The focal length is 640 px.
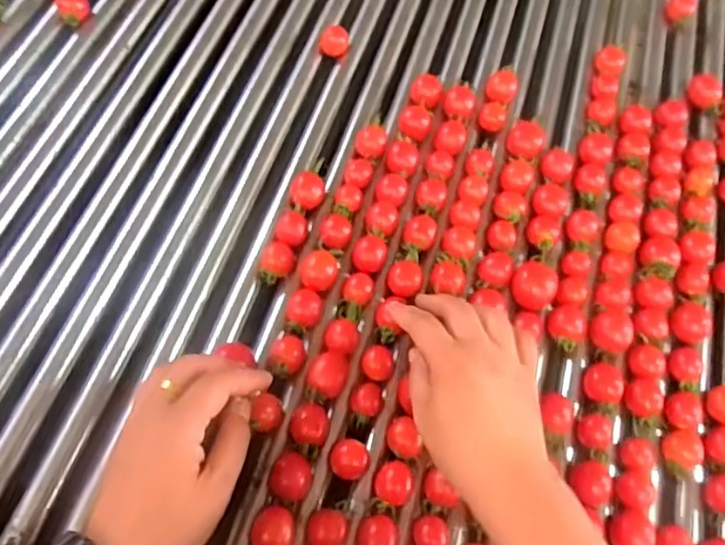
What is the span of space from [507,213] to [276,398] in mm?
232

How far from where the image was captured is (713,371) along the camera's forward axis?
1.632 feet

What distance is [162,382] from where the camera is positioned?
0.372m

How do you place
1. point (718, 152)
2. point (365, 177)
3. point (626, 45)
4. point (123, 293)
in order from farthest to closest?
point (626, 45) → point (718, 152) → point (365, 177) → point (123, 293)

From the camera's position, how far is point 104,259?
47.2 cm

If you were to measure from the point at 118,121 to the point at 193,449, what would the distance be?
0.304 metres

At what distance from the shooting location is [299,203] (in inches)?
19.43

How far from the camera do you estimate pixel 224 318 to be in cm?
46.5

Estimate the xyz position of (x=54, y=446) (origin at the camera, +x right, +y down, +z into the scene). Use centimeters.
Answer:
(-19.6, 11.1, 41.2)

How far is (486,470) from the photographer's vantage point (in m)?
0.356

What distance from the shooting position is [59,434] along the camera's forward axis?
1.364 ft

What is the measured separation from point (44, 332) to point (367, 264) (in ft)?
0.756

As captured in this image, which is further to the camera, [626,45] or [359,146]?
[626,45]

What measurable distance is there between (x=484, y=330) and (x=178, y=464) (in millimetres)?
197

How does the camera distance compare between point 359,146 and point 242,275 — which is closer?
point 242,275

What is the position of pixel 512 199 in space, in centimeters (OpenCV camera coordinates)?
(12.3, -6.0, 52.2)

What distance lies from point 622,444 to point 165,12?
20.65 inches

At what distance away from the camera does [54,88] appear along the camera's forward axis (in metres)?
0.526

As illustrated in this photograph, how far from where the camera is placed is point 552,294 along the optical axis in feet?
1.589

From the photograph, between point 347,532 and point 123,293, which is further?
point 123,293

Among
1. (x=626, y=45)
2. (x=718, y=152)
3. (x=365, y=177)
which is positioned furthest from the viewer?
(x=626, y=45)

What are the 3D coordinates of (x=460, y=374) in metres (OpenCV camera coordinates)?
(0.059, 0.061, 0.385)

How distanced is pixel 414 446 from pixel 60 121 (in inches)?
14.74
